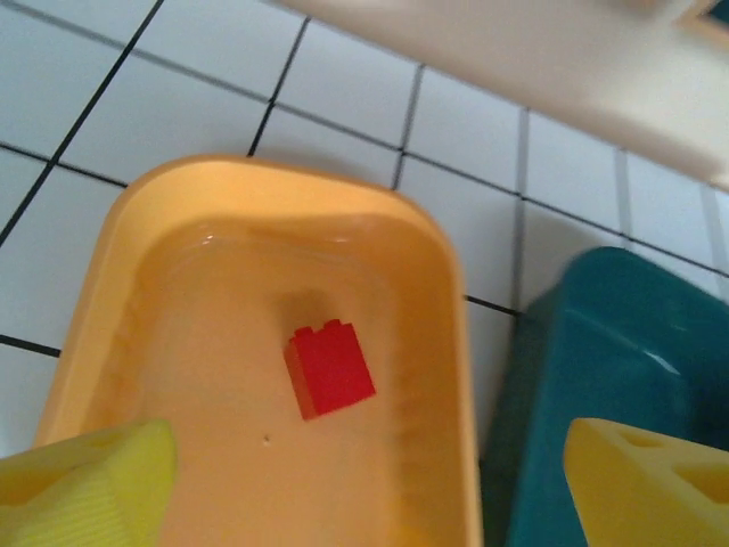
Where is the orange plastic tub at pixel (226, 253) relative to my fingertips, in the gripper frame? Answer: The fingertips will meet the orange plastic tub at pixel (226, 253) after a gripper-frame move of 8.0 cm left, 3.0 cm down and 16.5 cm forward.
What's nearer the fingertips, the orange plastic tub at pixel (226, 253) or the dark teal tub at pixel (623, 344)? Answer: Given the orange plastic tub at pixel (226, 253) and the dark teal tub at pixel (623, 344), the closer one to the gripper is the orange plastic tub.
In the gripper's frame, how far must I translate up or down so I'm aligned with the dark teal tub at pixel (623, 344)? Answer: In the gripper's own frame, the vertical correction needed to align with the dark teal tub at pixel (623, 344) is 11.1 cm down.
